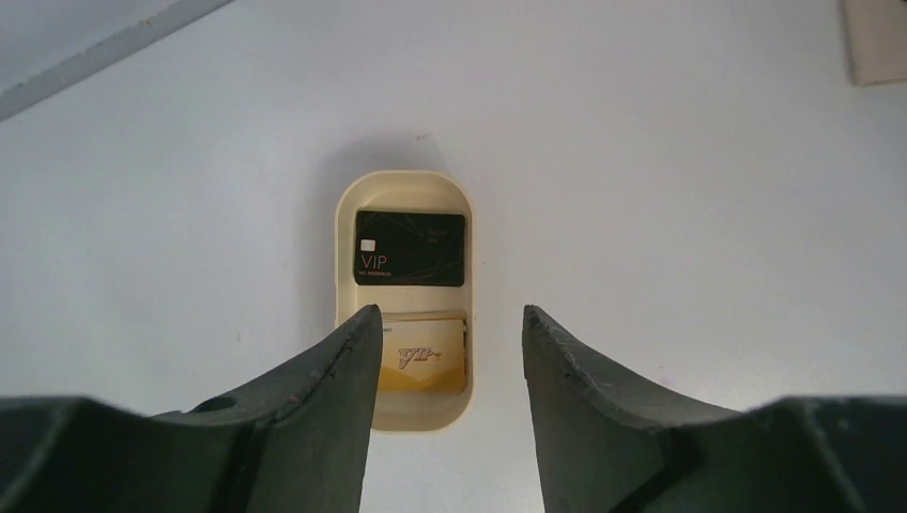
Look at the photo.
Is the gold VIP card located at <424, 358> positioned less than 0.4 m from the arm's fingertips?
yes
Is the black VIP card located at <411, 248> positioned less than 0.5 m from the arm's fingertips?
yes
